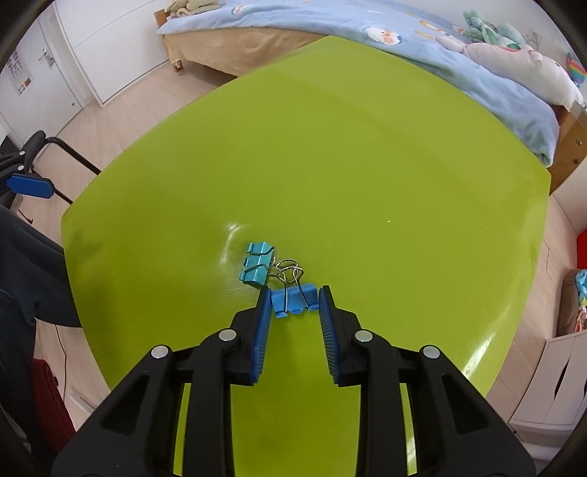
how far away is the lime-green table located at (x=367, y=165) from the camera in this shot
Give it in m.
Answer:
Approx. 0.170m.
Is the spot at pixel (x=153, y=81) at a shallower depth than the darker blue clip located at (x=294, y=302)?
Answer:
Nope.
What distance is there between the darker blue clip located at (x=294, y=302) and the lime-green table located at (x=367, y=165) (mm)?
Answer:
Approx. 122mm.
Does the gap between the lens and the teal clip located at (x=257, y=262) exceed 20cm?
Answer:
Nope.
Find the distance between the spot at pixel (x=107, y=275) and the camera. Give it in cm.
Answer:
Approx. 14.0cm.
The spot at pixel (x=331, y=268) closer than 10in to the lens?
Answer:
Yep.
